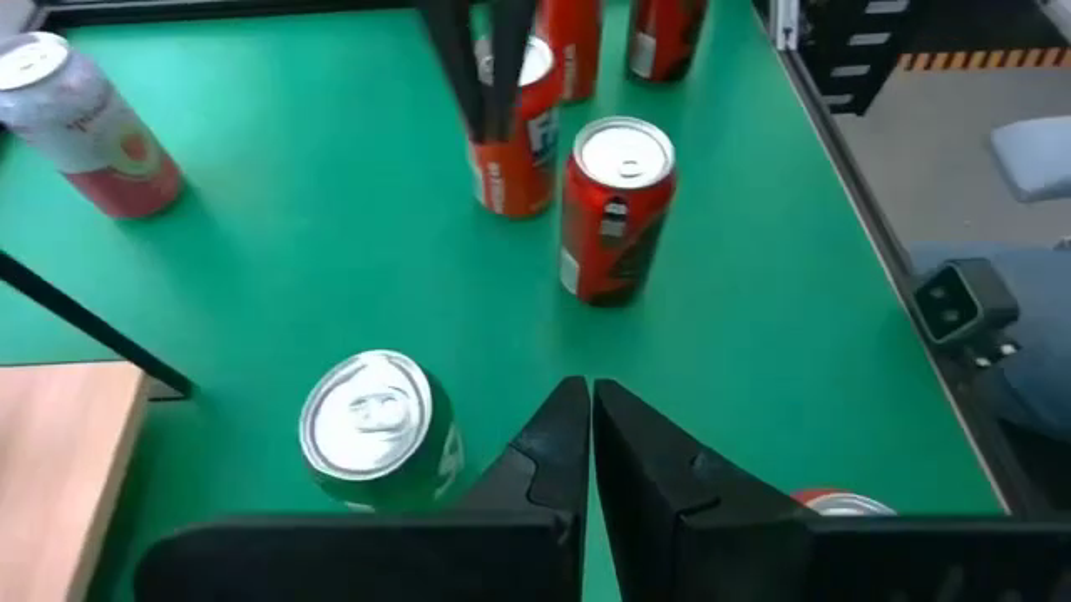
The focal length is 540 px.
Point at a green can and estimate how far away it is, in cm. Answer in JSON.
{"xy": [380, 435], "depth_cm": 21.4}
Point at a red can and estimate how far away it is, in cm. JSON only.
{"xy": [675, 27], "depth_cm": 45.2}
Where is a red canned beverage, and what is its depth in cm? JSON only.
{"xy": [623, 164], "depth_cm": 29.3}
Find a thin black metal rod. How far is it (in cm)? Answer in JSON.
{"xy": [27, 283], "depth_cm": 23.8}
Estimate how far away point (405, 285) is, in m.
0.39
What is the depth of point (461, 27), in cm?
15.4
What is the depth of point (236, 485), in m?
0.32
